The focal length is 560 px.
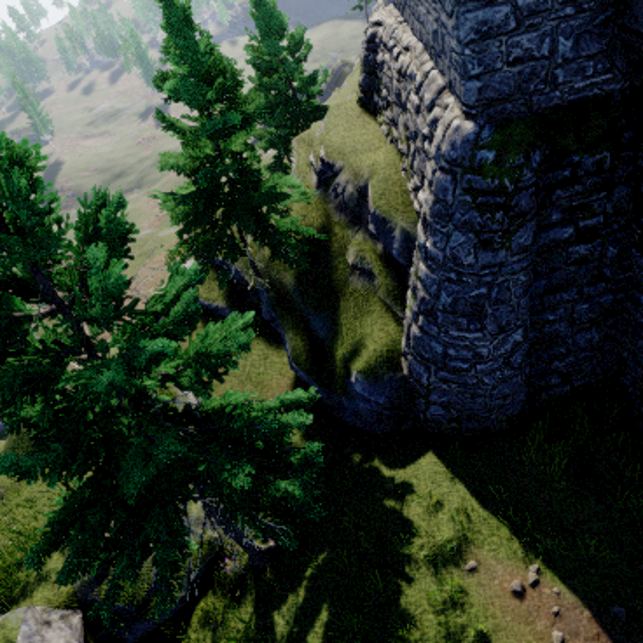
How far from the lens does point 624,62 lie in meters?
10.3

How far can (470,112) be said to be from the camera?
36.1 feet

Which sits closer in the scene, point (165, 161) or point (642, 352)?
point (642, 352)

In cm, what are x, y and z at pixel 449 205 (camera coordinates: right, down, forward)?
(276, -250, 1163)

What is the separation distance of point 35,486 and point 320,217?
41.6 feet

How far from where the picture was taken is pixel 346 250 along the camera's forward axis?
1772 cm

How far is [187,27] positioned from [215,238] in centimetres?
571

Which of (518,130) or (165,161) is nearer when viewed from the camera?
(518,130)

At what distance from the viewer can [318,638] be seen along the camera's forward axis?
40.5 feet

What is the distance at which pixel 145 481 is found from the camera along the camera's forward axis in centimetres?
793

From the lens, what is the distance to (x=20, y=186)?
706cm

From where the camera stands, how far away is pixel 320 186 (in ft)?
63.2

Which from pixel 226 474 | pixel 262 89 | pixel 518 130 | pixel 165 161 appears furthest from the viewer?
pixel 262 89

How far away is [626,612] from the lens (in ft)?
35.1

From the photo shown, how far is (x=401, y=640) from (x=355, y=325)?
811 cm

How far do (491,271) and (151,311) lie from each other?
7063mm

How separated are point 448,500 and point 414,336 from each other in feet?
13.1

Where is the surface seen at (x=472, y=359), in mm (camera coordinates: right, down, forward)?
(3652, 865, 13229)

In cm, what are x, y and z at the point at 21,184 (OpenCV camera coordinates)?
(-378, -177, 730)

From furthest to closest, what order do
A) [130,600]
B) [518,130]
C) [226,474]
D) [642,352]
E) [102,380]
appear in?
[130,600] → [642,352] → [518,130] → [226,474] → [102,380]

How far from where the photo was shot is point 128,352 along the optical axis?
27.9 ft

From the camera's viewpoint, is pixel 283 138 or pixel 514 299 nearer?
pixel 514 299

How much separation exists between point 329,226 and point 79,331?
10.9 metres
